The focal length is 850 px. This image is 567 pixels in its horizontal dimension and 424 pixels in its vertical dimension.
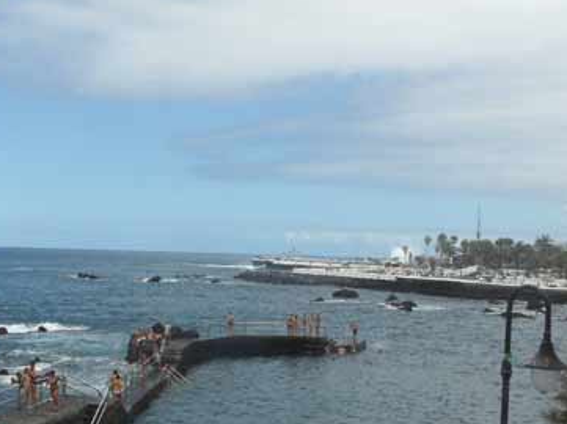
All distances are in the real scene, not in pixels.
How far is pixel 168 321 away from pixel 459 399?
41665 mm

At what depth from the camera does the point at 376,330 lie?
68.4 m

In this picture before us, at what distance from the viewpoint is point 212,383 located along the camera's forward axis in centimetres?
3820

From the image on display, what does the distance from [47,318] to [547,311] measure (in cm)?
7054

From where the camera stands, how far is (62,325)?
6575cm

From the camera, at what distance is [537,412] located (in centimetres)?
3273

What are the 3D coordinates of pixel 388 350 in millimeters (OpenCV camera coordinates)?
(6755, 8971, 54055)

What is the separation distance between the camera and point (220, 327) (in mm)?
63400

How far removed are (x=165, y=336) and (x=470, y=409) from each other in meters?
16.4

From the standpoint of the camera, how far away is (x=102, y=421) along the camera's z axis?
24.8m

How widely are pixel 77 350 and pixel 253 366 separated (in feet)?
40.3

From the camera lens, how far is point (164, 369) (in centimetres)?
3708

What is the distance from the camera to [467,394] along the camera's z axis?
37.8 m

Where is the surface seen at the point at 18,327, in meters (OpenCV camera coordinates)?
(-19.98, 8.75, 63.57)

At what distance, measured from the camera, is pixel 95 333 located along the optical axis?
200ft

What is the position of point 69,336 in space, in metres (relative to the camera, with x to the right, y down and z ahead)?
(-14.78, 8.70, 58.39)
